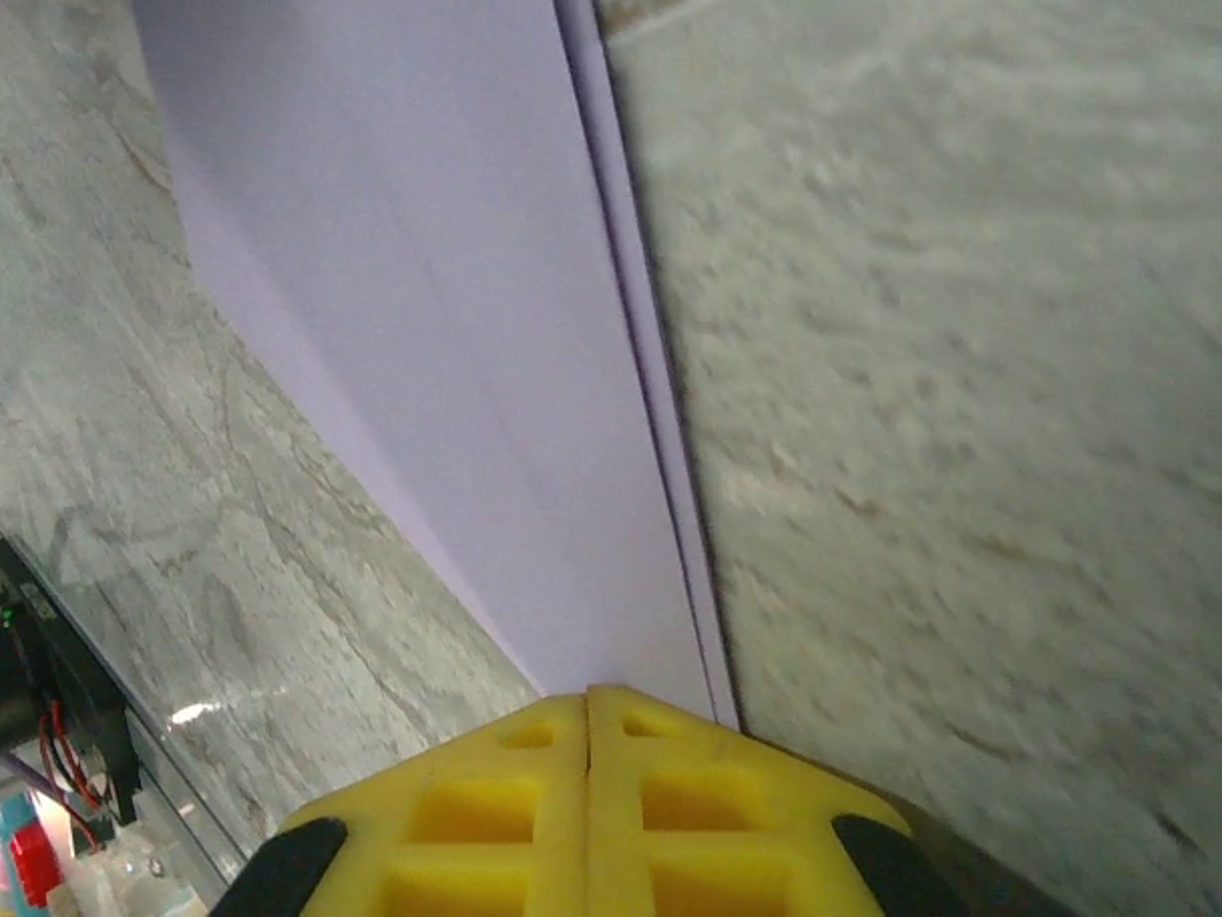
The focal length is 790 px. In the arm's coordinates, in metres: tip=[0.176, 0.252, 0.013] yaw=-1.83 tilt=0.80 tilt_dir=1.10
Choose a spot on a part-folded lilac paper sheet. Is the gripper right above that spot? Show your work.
Part-folded lilac paper sheet: pixel (402, 188)
Where the gripper would land: (604, 723)
Error right in the picture ≈ -0.033 m
Error up in the picture ≈ 0.063 m
Picture right, in the arm's axes = (cos(yaw), sin(yaw)) = (cos(-1.83), sin(-1.83)) = (-0.256, -0.967)
Picture up, in the arm's axes = (-sin(yaw), cos(yaw)) = (0.967, -0.256)
Move = error right * picture right + error up * picture up = -0.033 * (-0.256, -0.967) + 0.063 * (0.967, -0.256) = (0.069, 0.016) m
Goal = tip + move = (0.176, 0.252) + (0.069, 0.016) = (0.245, 0.268) m
Length of the move = sqrt(0.069^2 + 0.016^2) = 0.071 m
Lined up (within 0.02 m)? 0.071 >= 0.02, so no
